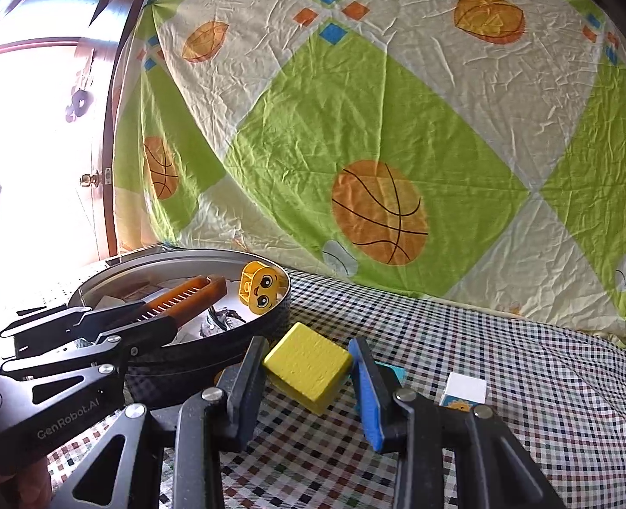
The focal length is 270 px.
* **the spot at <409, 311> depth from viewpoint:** 0.371 meters
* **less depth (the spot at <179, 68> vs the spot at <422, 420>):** the spot at <422, 420>
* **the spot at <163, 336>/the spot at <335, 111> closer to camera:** the spot at <163, 336>
